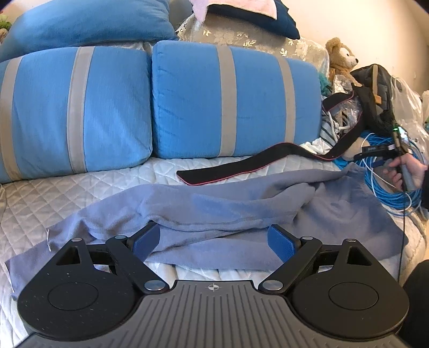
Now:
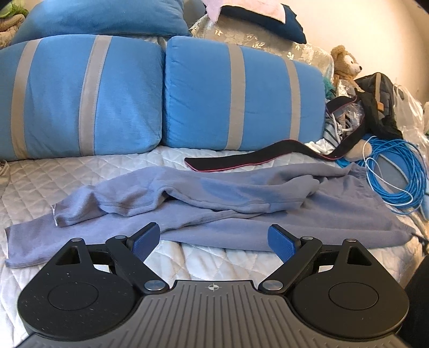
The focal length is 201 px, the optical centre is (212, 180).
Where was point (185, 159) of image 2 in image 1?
[177, 172]
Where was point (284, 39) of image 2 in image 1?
[277, 35]
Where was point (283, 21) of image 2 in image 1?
[275, 17]
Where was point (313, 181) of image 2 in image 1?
[308, 189]
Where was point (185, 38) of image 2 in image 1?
[171, 43]
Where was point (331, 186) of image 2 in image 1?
[328, 192]
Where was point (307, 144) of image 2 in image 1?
[303, 145]
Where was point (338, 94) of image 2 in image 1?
[335, 90]
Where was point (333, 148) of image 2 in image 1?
[330, 147]
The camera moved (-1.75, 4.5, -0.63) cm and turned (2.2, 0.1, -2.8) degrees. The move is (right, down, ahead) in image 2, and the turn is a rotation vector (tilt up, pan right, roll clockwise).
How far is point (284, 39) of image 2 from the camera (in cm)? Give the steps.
Same point in image 1: (277, 35)
Lens distortion: too large to triangulate
Estimated depth ≈ 59.3 cm
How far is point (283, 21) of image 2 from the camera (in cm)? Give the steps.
Same point in image 1: (275, 17)
Lens distortion: too large to triangulate
Estimated depth ≈ 49.2 cm
